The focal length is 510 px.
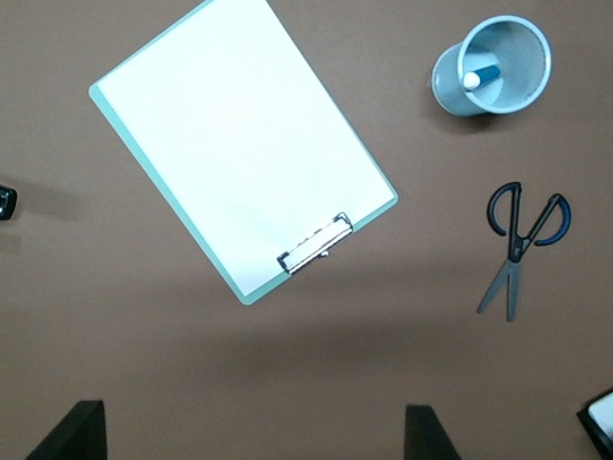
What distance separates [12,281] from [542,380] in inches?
25.53

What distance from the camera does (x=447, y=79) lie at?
20.96 inches

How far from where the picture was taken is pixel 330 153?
1.922 feet

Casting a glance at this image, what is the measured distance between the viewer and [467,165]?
1.945ft

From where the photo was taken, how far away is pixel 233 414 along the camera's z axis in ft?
2.030

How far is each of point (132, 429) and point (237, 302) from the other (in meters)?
0.207

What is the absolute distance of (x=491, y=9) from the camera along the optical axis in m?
0.574

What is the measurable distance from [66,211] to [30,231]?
0.049 m

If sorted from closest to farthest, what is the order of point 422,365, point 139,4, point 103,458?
point 103,458
point 139,4
point 422,365

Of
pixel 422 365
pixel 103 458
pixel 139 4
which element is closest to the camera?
pixel 103 458

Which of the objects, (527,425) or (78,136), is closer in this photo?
(78,136)

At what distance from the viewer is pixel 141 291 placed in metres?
0.599

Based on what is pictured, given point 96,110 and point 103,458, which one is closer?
point 103,458

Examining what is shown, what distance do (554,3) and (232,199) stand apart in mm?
424

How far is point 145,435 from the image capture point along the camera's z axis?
2.031ft

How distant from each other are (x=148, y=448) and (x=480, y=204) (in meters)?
0.498

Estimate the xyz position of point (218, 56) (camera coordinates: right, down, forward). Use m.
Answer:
(-0.100, -0.196, 0.571)

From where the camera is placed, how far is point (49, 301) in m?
0.598

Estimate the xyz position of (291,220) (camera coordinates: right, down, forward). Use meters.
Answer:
(-0.017, -0.011, 0.592)

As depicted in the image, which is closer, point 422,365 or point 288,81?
point 288,81

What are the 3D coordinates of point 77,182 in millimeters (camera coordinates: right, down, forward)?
(-266, -55, 583)

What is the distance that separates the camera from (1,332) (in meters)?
0.600

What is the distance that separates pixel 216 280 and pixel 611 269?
46.7 centimetres
